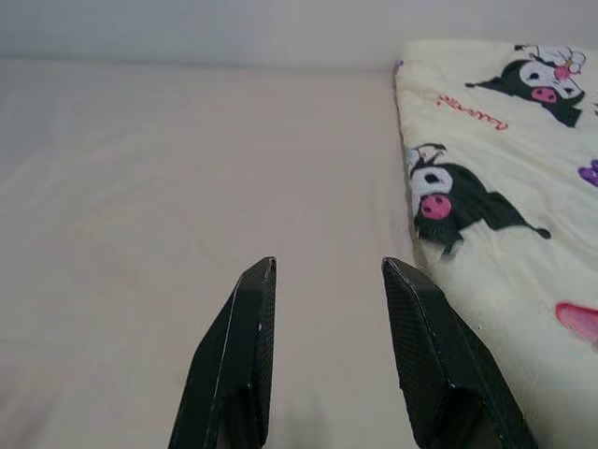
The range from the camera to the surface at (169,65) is 901 mm.
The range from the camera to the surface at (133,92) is 827 mm.
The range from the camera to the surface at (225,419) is 65 mm.
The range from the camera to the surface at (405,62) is 823 mm.
